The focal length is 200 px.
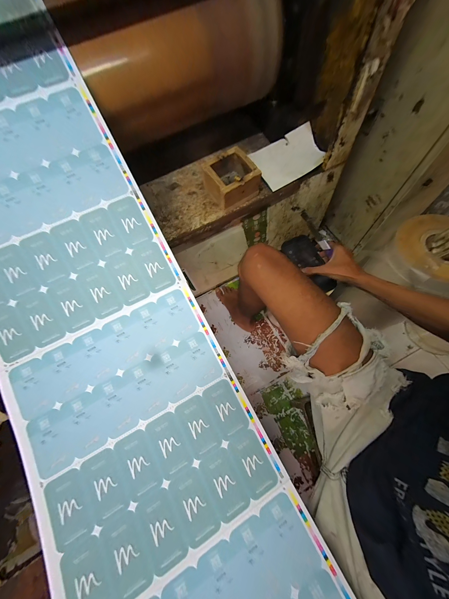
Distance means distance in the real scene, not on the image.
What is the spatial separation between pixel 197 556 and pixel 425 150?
1104 millimetres

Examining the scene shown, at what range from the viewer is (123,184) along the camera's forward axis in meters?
0.387

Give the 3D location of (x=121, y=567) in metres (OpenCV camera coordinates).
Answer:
(-0.148, 0.386, 0.292)

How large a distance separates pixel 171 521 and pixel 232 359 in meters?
0.459

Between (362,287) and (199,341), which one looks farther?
(362,287)

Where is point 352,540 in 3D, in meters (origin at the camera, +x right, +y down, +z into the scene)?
(0.205, 0.387, 0.326)

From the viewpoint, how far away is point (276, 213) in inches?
27.57

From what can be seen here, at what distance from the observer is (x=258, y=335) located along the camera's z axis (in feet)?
2.580

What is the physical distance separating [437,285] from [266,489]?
1.702ft

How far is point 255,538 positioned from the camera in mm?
312

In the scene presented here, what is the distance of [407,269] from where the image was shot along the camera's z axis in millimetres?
446

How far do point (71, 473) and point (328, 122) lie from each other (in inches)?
40.37

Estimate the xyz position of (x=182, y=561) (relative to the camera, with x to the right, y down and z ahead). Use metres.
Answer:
(-0.063, 0.387, 0.300)

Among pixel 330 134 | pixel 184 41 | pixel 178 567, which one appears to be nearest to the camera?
pixel 178 567

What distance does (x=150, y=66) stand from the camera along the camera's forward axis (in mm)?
427

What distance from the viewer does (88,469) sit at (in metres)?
0.330

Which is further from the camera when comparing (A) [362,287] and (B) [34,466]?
(A) [362,287]

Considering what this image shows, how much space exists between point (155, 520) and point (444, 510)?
37.2 cm

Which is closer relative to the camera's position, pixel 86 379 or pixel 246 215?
pixel 86 379

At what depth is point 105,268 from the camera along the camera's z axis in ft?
1.271

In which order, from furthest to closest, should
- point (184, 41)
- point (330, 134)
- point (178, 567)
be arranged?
point (330, 134), point (184, 41), point (178, 567)

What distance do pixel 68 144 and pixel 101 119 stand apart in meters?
0.075

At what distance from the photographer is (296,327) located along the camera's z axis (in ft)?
1.193
